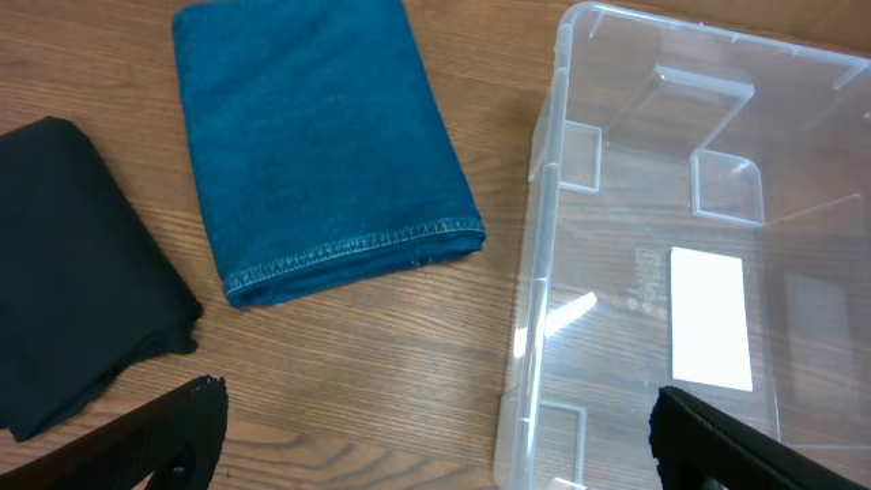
For the container located at 694,290 to get to the cloth located at 336,203, it must be dragged across the image to the left.
Toward the container located at 694,290, the cloth located at 336,203 must move in the image in this vertical direction: down.
